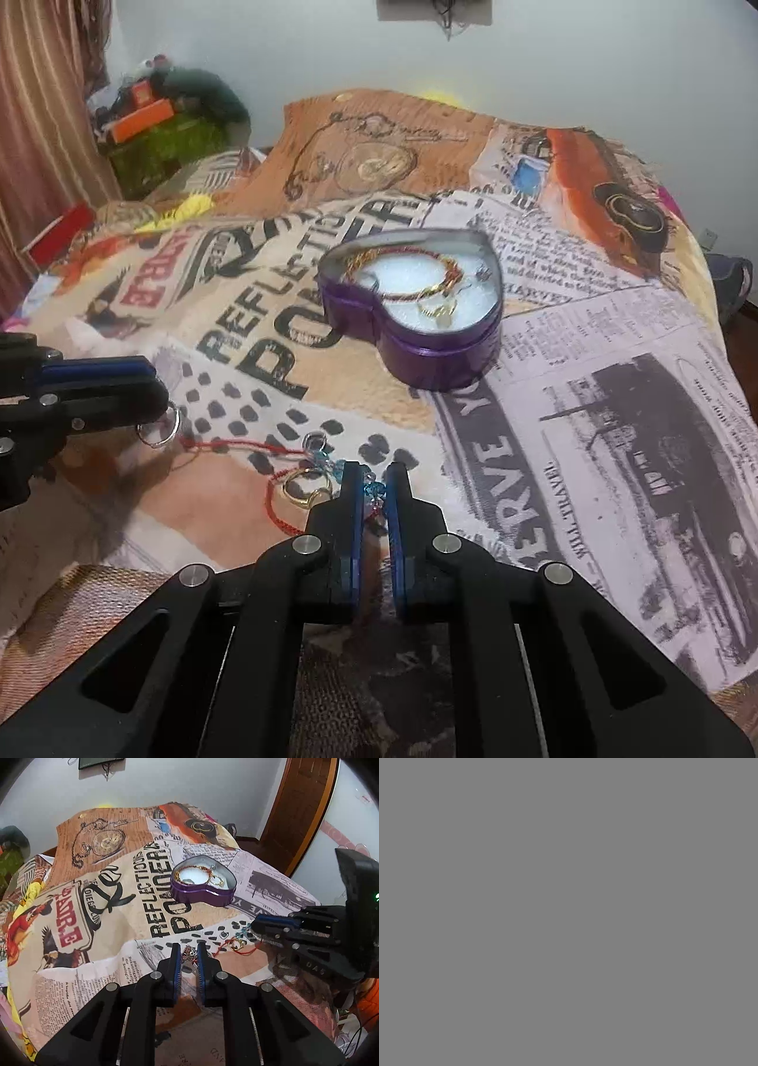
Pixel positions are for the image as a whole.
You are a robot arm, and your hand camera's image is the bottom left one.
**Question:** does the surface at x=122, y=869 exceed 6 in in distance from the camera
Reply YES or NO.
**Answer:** YES.

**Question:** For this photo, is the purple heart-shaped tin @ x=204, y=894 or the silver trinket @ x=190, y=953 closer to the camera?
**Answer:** The silver trinket.

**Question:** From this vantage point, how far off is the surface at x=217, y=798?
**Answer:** About 122.9 cm.

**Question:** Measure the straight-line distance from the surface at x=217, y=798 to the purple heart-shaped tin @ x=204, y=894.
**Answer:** About 160.5 cm.

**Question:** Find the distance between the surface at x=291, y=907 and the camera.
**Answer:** About 22.7 cm.

